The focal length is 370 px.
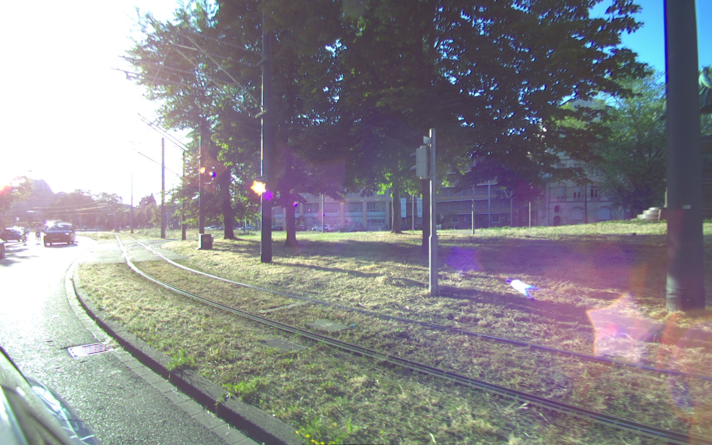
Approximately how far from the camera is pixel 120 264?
1504cm

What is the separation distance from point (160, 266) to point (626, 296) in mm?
14678

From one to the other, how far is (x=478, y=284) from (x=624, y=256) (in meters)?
5.87

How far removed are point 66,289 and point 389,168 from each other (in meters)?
10.7

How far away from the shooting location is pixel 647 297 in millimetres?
6024

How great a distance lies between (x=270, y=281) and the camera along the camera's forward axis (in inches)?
396

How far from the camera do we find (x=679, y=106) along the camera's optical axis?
16.9 ft

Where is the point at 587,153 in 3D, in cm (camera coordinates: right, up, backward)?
(640, 177, -997)

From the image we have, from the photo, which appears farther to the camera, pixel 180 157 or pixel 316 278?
pixel 180 157

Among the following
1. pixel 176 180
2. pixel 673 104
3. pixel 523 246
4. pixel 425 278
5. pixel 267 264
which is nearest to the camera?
pixel 673 104

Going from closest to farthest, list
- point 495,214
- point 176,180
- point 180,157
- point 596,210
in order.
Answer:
point 176,180
point 180,157
point 596,210
point 495,214

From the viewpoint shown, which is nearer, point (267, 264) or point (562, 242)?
point (267, 264)

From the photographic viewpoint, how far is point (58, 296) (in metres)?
8.50

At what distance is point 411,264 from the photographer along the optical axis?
1034 centimetres

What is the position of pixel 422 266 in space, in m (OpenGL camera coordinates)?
(1.86, -1.15, -9.62)

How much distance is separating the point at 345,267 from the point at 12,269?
13.1 metres

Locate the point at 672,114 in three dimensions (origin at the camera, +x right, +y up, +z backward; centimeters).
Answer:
(459, 149, -527)

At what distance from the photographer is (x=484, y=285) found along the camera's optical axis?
7.36 meters

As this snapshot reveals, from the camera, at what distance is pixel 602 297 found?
6.11 metres

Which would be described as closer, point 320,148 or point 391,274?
point 391,274

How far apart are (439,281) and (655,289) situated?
12.6 ft

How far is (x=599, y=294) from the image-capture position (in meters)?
6.24

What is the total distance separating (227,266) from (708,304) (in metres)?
12.4
